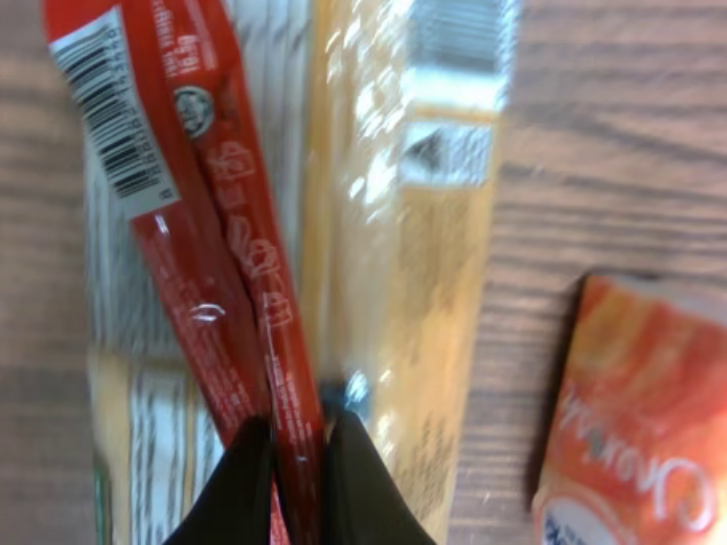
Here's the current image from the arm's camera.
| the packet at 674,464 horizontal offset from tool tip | 7.5 cm right |
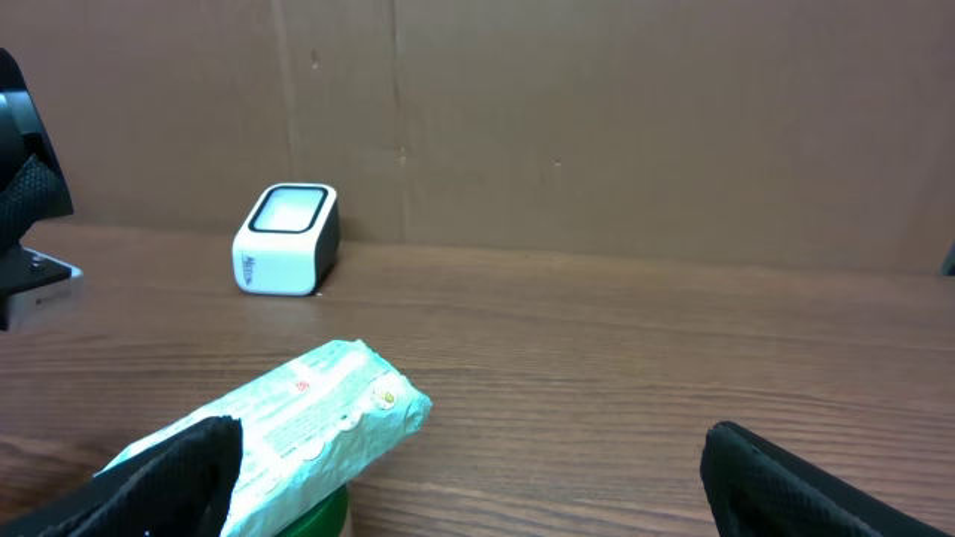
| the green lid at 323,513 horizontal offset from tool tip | 6.1 cm left |
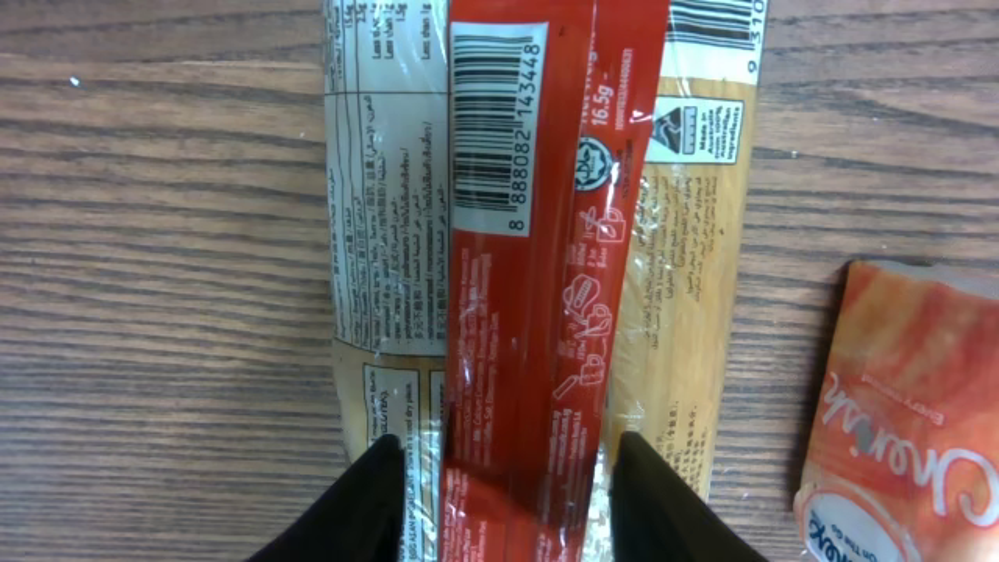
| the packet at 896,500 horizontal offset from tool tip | 8.1 cm right |
